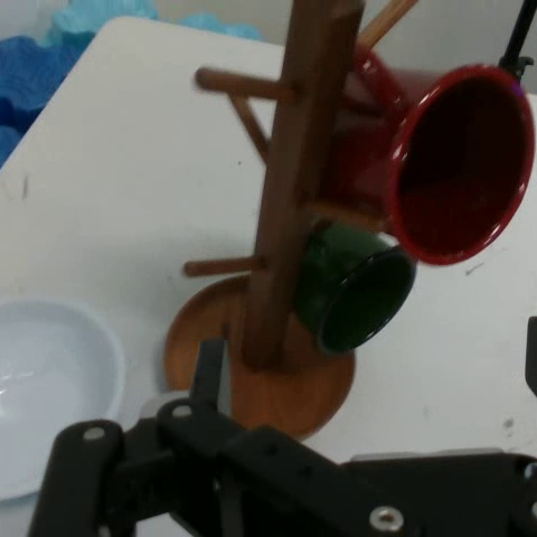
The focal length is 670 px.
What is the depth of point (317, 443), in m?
0.493
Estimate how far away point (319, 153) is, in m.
0.339
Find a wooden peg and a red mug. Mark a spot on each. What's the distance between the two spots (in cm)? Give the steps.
Wooden peg: at (386, 19), depth ≈ 31.9 cm
Red mug: at (441, 165), depth ≈ 39.6 cm
Gap across the image ≈ 7.3 cm
Depth gap = 39.6 − 31.9 = 7.7 cm
Straight-line distance = √(gap across the image² + depth gap²) = √(7.3² + 7.7²) = 10.6 cm
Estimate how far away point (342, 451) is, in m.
0.494
